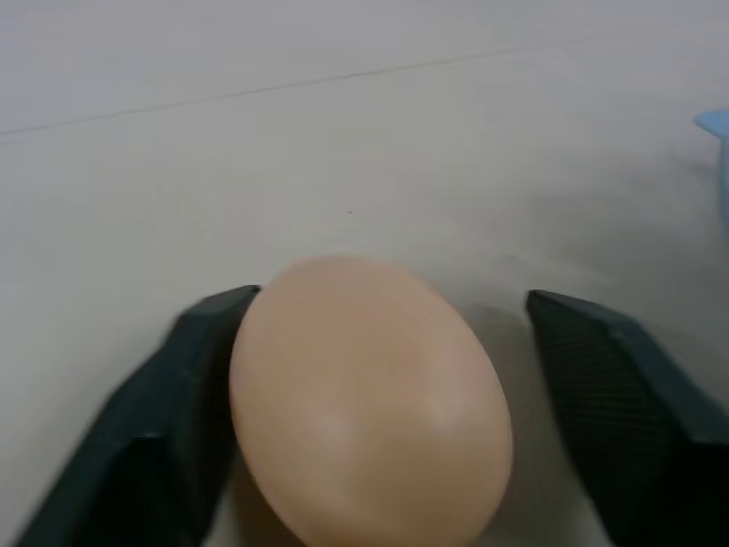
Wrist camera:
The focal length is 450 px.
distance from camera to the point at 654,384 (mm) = 62
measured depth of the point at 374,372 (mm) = 67
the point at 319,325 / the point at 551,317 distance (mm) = 48
